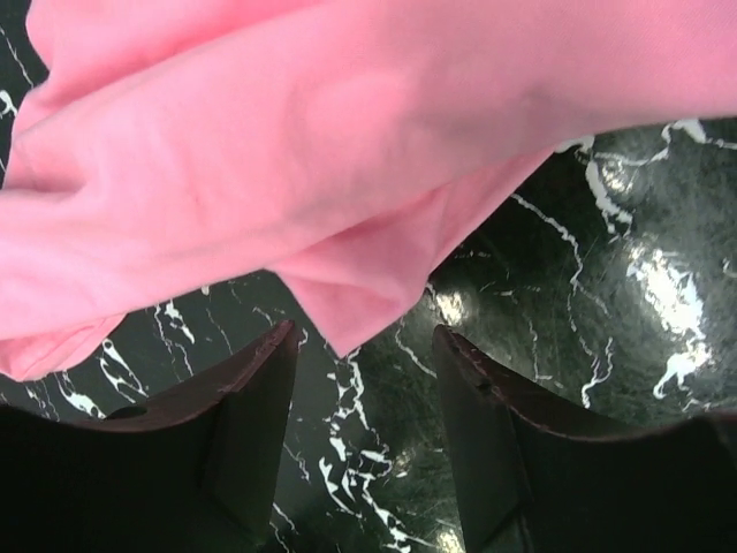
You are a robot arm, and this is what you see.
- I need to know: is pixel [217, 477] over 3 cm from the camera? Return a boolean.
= true
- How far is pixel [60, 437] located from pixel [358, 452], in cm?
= 21
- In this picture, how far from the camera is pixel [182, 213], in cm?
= 17
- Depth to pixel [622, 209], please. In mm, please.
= 159
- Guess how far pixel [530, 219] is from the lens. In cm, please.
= 17
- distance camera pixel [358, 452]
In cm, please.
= 23
